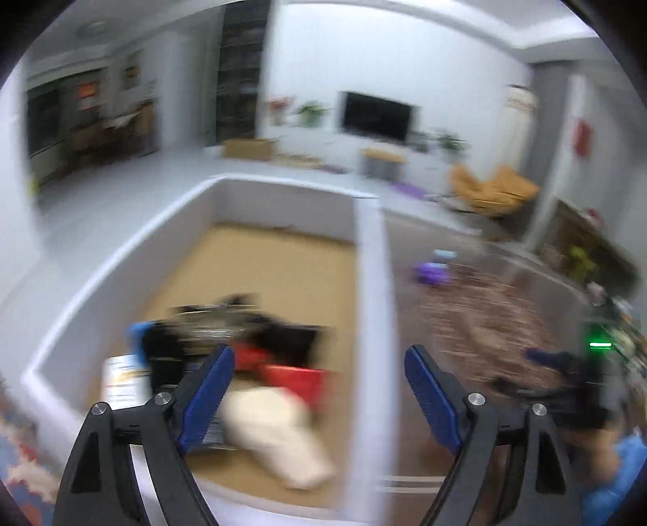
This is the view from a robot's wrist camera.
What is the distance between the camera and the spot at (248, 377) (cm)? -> Depth: 22.0cm.
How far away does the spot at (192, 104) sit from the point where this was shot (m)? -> Roughly 2.923m from the viewpoint.
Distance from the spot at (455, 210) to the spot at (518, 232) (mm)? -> Close to 876mm.
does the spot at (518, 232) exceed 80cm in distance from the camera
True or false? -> true
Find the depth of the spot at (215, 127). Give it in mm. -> The spot at (215, 127) sits about 2704mm away.
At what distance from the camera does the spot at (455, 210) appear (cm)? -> The spot at (455, 210) sits about 227.0cm away.
